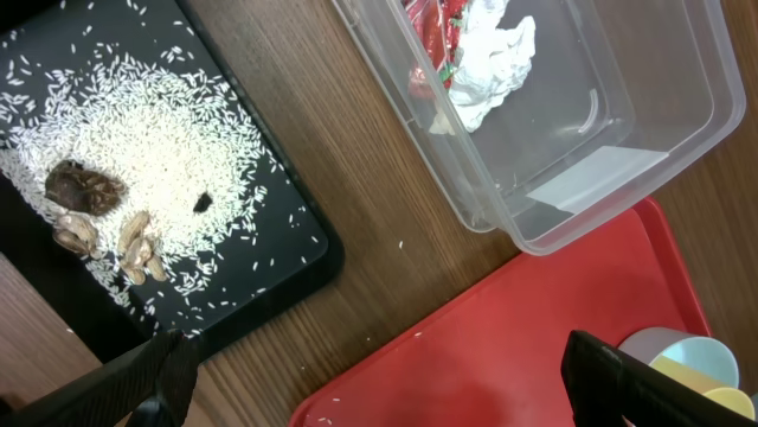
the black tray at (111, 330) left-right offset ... Left by 21 centimeters.
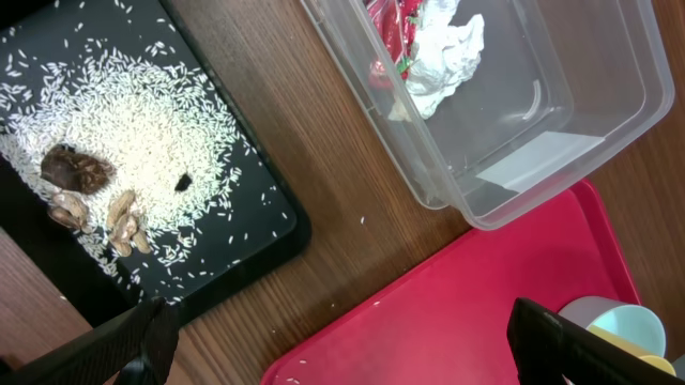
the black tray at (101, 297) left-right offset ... Left by 21 centimeters.
